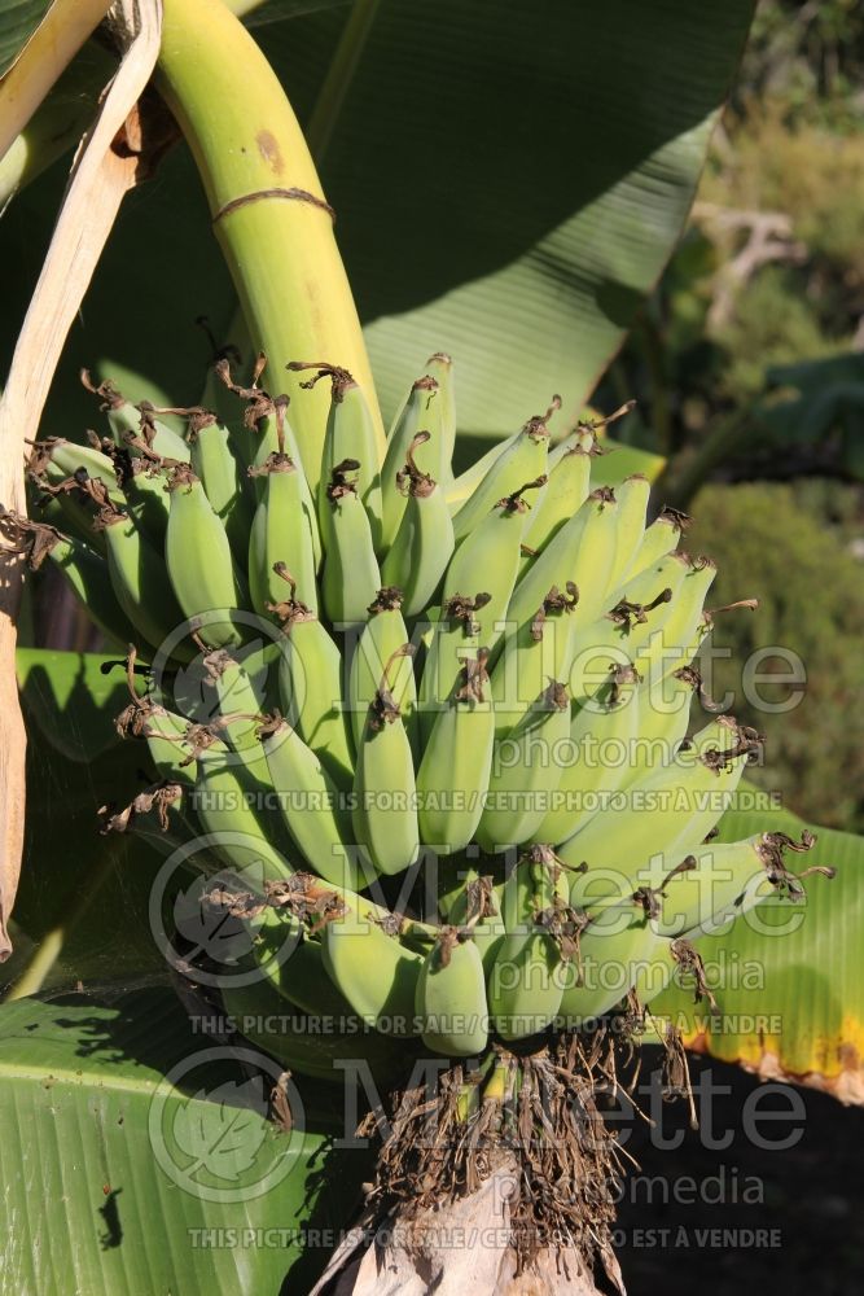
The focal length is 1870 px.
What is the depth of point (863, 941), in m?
1.29
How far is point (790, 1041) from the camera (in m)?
1.26
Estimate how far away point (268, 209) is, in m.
1.08
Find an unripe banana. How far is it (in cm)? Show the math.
Position in the image: (385, 784)
Edges: (387, 872), (393, 655)
Apparent size = √((393 - 387)² + (872 - 655)²) = 217 px
Actual size ≈ 11.0 cm
Distance from the camera = focal length · actual size / apparent size = 1870 · 11.0 / 217 = 94.8 cm
